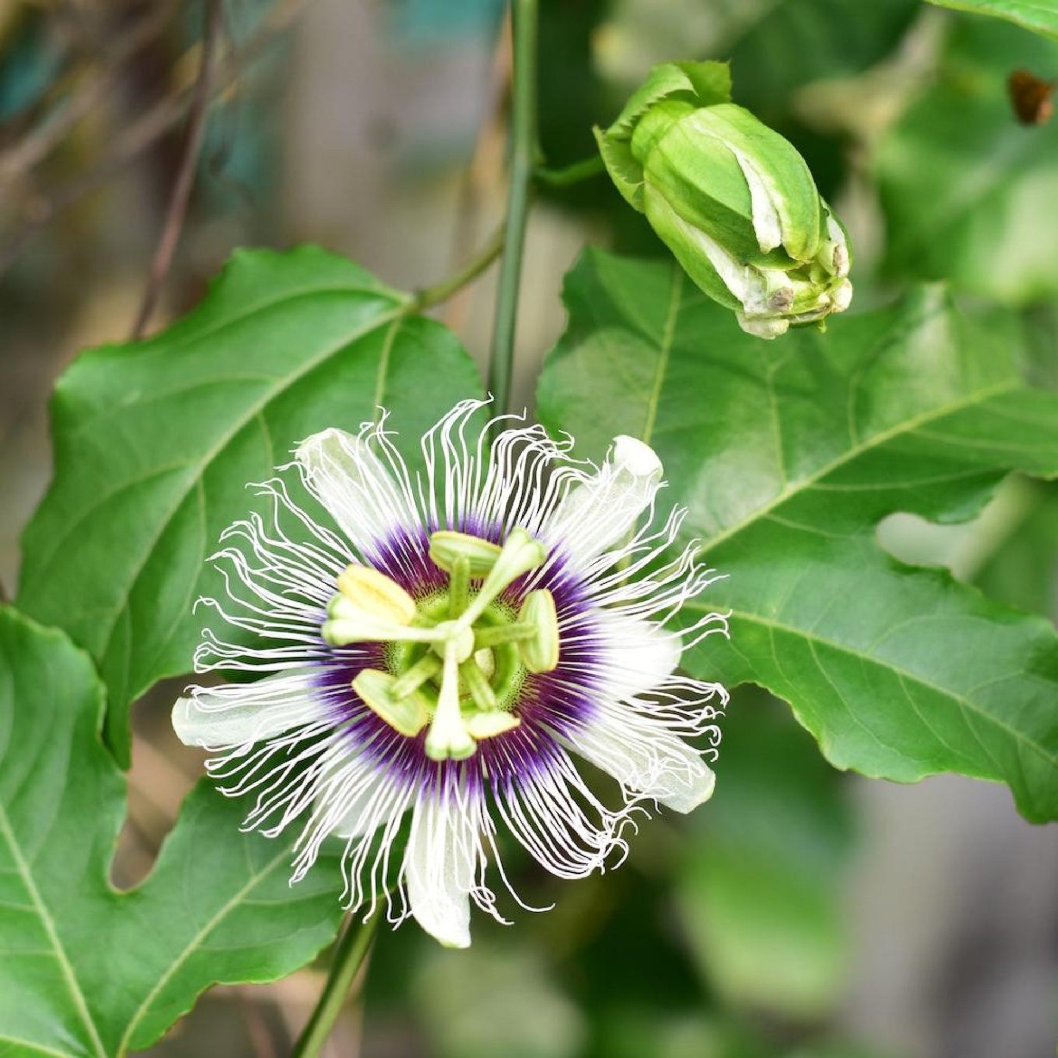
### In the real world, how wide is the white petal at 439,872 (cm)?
0.8 centimeters.

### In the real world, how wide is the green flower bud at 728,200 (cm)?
1.8 centimeters.

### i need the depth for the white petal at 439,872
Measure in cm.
22.9 centimeters.

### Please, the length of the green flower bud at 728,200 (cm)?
3.3 centimeters.

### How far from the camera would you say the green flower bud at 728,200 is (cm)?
22.0 centimeters.

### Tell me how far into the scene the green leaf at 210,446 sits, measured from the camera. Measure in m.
0.265 meters.

